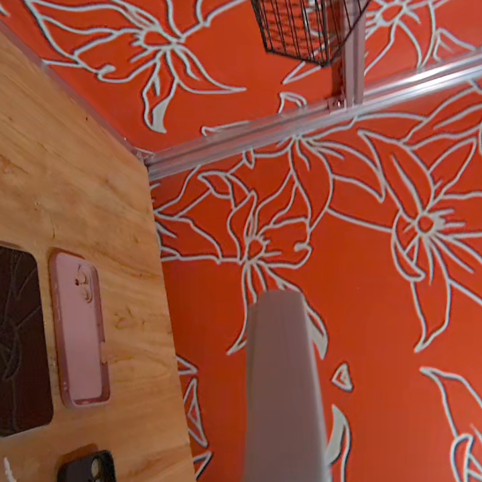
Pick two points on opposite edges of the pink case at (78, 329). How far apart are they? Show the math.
True size ~ 15.2 cm
Edge pixels: (71, 254), (87, 406)
Apparent size = sqrt((87 - 71)**2 + (406 - 254)**2) = 153 px
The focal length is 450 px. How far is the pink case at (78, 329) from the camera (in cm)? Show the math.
Distance from the camera = focal length * true size / apparent size = 450 * 15.2 / 153 = 44.7 cm
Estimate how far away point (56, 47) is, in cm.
56.9
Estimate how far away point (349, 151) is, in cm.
82.8
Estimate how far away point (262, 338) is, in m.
0.084
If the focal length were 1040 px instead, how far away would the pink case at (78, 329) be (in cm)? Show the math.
Distance from the camera = focal length * true size / apparent size = 1040 * 15.2 / 153 = 103.3 cm
